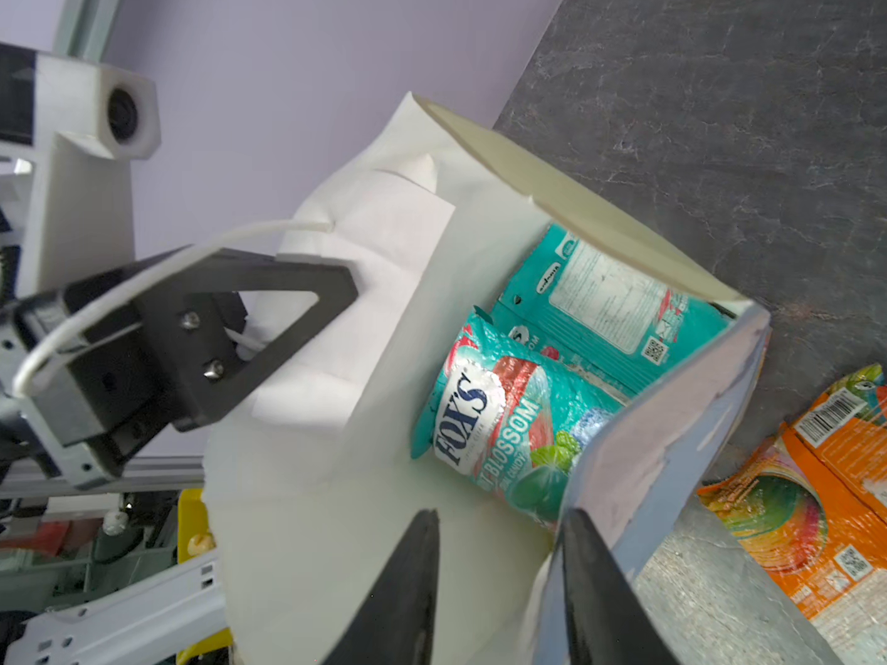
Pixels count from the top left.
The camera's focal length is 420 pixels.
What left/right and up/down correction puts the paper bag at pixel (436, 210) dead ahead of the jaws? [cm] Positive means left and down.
(2.8, -3.6)

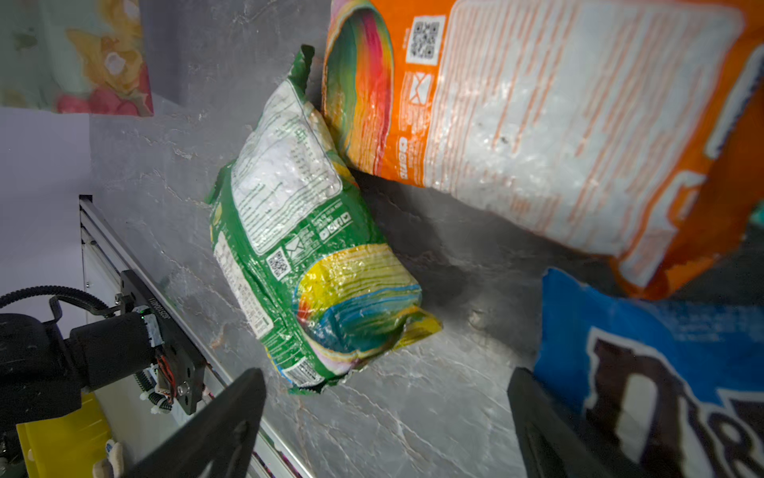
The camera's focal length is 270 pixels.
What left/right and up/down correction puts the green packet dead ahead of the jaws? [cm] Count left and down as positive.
(2.6, -1.2)

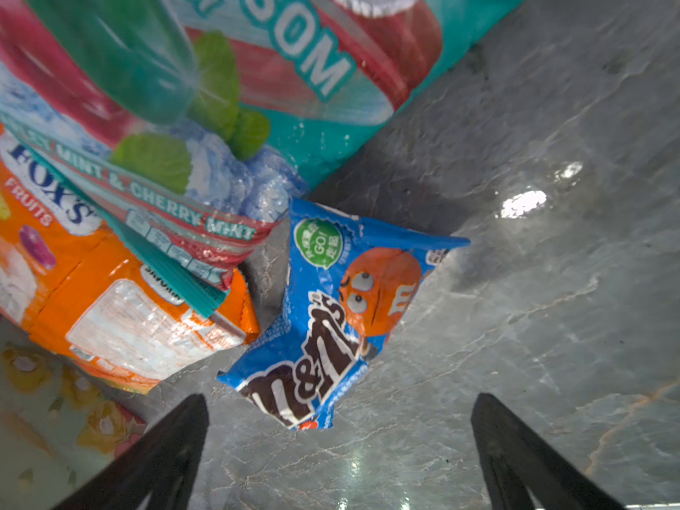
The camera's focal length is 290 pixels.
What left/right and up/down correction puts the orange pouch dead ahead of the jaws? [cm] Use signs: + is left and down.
(12.2, -2.8)

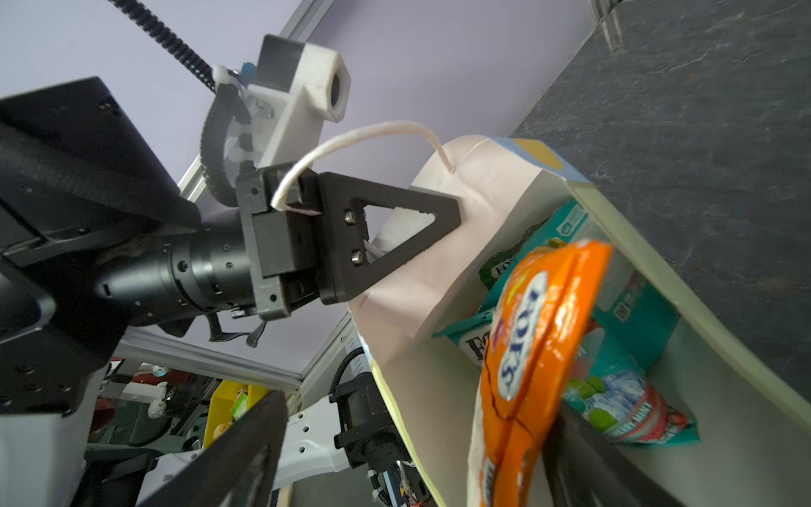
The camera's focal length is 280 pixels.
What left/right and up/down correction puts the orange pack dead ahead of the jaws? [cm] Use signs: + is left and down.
(-3.4, -4.1)

